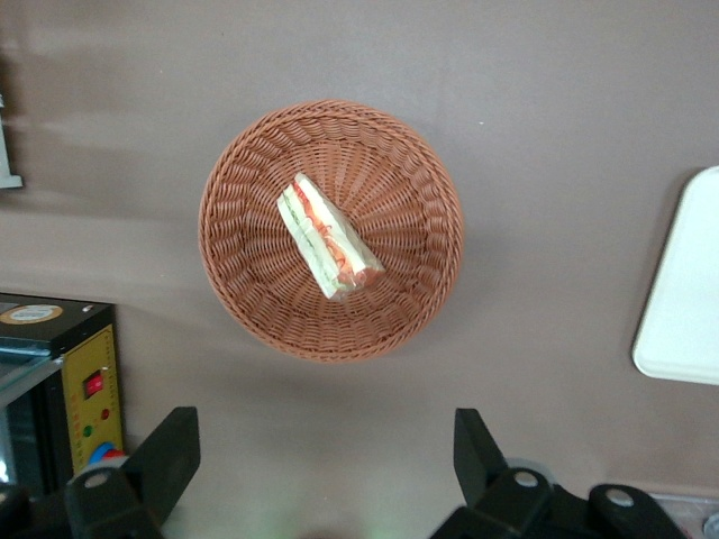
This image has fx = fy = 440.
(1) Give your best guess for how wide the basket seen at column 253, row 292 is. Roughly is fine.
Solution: 29 cm
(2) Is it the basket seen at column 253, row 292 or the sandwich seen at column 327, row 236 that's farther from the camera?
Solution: the basket
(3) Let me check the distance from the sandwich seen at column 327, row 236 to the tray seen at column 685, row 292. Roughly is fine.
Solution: 44 cm
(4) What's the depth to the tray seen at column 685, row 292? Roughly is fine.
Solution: 53 cm
